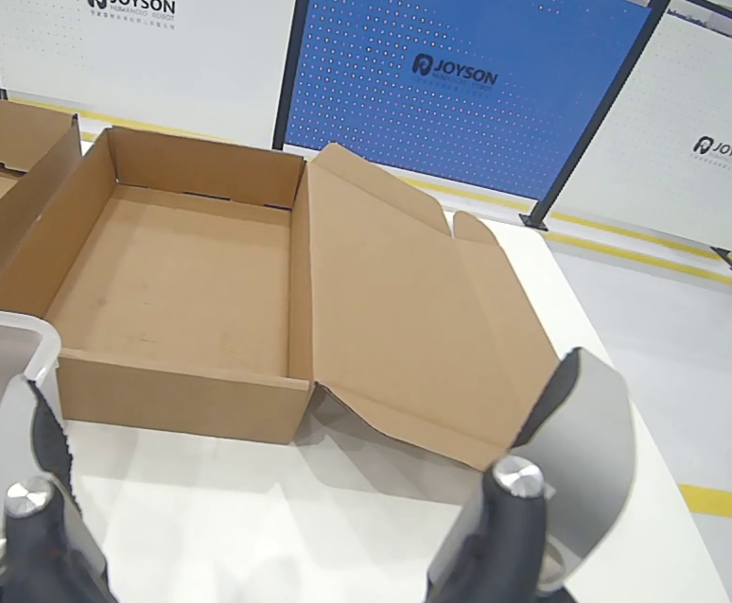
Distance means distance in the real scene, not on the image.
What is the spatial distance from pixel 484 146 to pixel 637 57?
27.61 inches

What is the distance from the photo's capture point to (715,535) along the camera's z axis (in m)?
1.40

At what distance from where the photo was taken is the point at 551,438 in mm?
89

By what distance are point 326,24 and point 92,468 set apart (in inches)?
90.38

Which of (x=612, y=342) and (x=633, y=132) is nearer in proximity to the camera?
(x=612, y=342)

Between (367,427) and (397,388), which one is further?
(367,427)

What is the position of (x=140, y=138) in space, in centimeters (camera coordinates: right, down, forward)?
(-23.4, -17.4, 45.7)

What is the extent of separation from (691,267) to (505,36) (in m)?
1.65

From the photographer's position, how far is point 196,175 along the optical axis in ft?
1.62

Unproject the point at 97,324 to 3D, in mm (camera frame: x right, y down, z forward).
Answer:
(-213, 16, 331)

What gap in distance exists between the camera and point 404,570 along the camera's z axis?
26.8 centimetres

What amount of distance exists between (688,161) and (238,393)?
294.8cm

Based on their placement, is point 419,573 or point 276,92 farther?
point 276,92

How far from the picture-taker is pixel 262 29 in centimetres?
210.3

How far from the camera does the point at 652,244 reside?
293.1cm

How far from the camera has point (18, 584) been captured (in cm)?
5.4

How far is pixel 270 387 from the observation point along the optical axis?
0.26 m
